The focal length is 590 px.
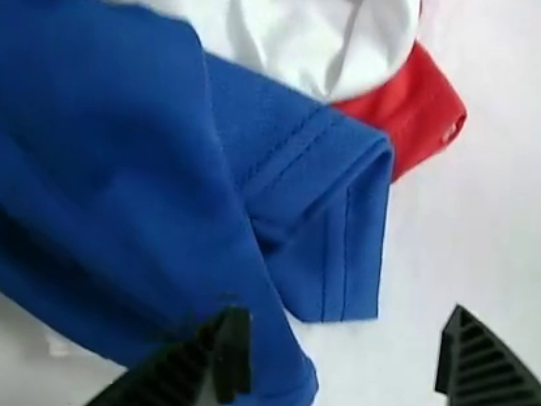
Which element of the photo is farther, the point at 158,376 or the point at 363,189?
the point at 363,189

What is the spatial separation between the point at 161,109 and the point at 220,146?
1.8cm

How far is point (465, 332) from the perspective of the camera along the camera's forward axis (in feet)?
0.376

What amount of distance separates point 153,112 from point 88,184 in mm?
24

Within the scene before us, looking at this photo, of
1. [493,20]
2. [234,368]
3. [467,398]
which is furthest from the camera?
[493,20]

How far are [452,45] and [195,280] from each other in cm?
12.6

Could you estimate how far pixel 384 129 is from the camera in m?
0.177

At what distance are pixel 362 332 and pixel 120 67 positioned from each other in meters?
0.109

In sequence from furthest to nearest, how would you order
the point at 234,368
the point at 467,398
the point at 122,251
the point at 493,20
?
the point at 493,20 → the point at 122,251 → the point at 234,368 → the point at 467,398

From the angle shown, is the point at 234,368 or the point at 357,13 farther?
the point at 357,13

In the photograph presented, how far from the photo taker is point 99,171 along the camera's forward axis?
141mm

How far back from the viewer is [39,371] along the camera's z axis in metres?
0.192

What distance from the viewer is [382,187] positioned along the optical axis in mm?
168

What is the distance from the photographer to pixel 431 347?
18.3 cm

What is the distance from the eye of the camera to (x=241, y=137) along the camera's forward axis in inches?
6.18

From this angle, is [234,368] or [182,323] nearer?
[234,368]

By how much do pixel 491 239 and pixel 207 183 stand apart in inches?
3.89

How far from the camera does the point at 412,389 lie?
18.1 cm

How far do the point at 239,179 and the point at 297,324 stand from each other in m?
0.058

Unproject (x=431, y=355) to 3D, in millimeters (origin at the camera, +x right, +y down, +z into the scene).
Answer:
(51, 48, 183)

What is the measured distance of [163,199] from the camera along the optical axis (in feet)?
0.480

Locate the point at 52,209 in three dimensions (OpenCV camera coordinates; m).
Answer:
(-0.052, 0.002, 0.144)

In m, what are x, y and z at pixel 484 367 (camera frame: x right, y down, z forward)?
(0.038, 0.029, 0.103)
